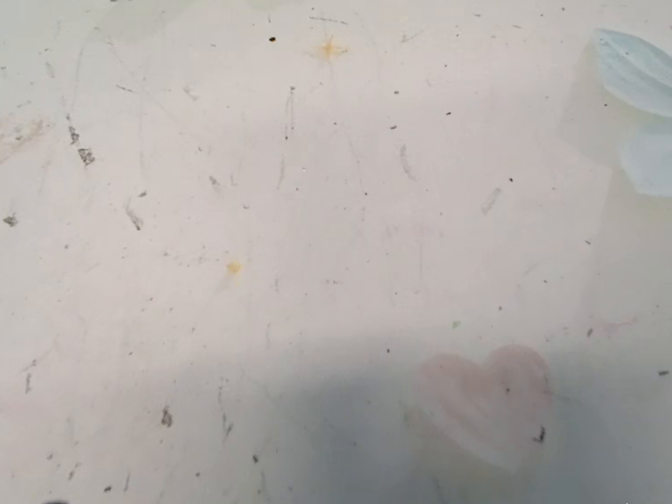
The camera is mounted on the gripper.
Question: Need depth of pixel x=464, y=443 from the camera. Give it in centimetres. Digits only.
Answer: 16.7

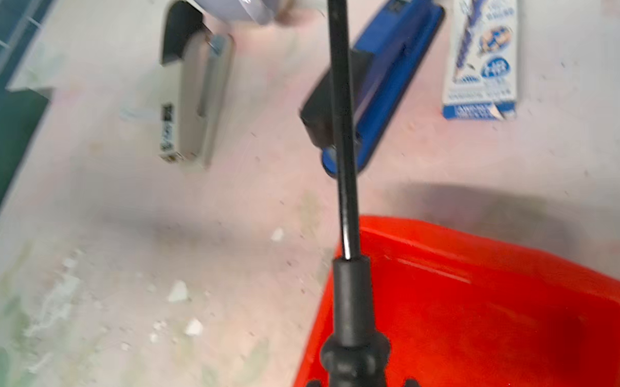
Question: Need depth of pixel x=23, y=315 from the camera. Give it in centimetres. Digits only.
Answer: 39.6

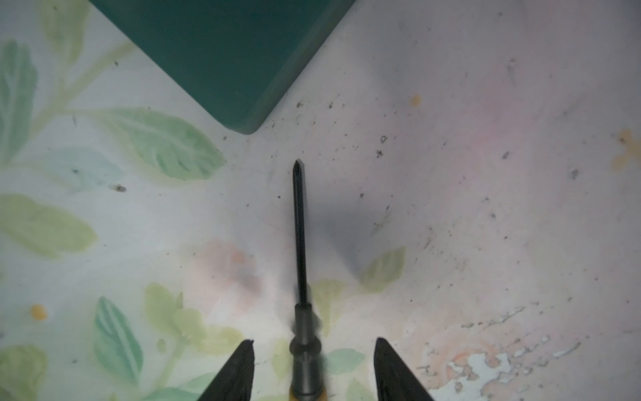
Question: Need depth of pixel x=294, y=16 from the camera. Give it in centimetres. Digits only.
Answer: 7.8

